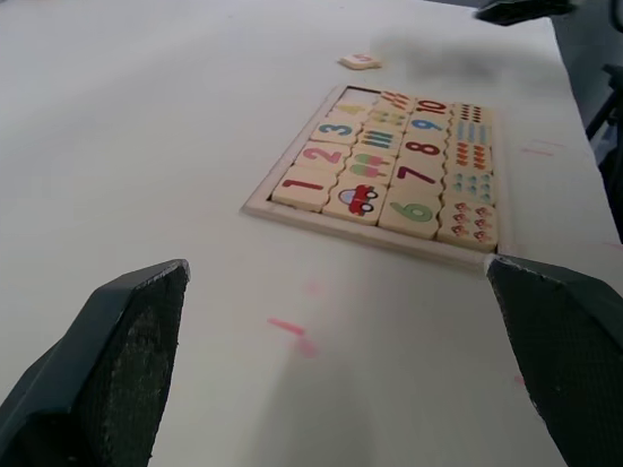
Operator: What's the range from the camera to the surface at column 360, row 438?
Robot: That's 13.8 centimetres.
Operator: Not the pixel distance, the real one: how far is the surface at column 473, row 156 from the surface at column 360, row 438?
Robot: It's about 20.4 centimetres.
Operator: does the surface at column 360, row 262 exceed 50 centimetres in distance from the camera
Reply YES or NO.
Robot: NO
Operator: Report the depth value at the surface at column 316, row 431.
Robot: It's about 13.9 centimetres away.
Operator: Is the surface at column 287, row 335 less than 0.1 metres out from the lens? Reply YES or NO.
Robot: NO
